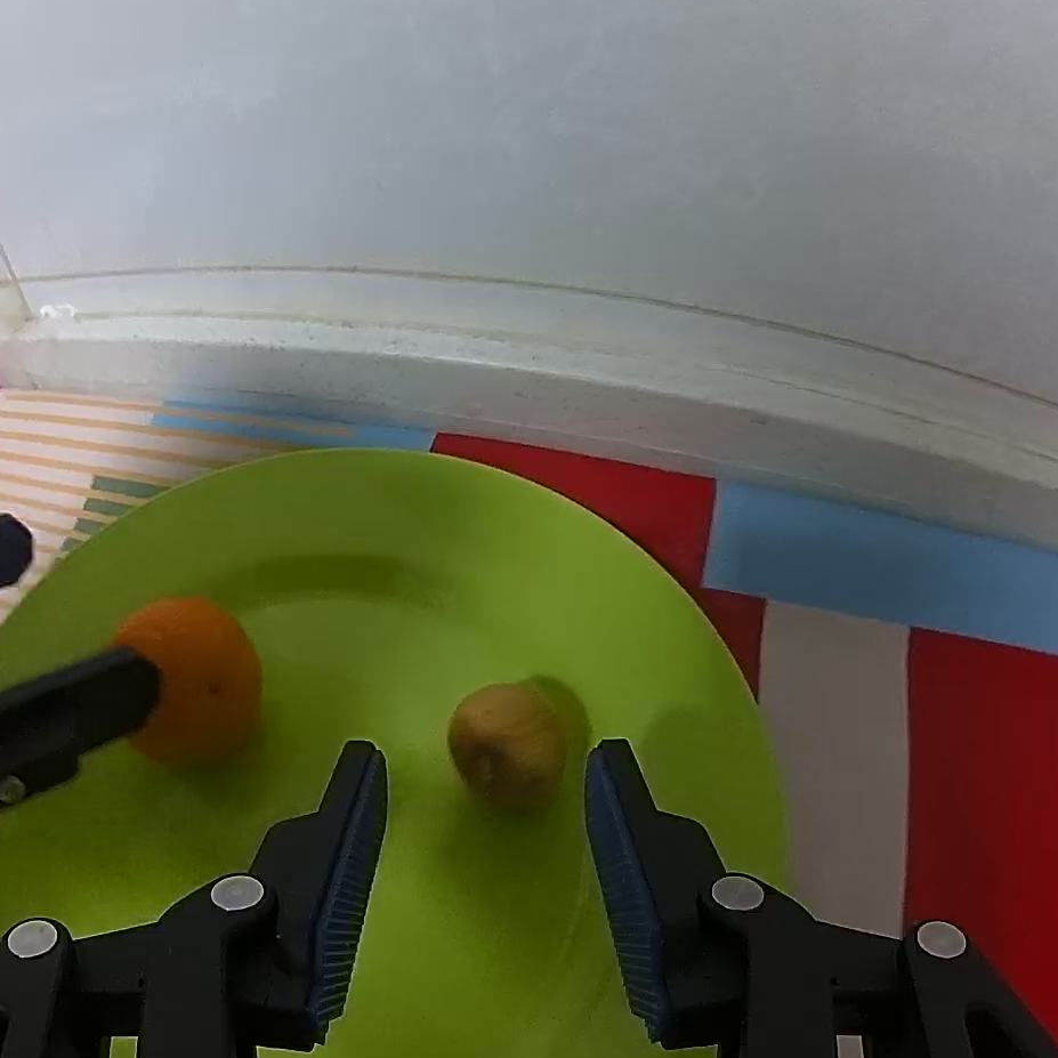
one word, left or right: which side of the small orange fruit at pixel (204,660) is the tan fruit at pixel (503,732) on in the picture?
Right
Is the tan fruit at pixel (503,732) narrow enough for the fingers, given they open to 2 inches? Write 1 for yes and 0 for no.
1
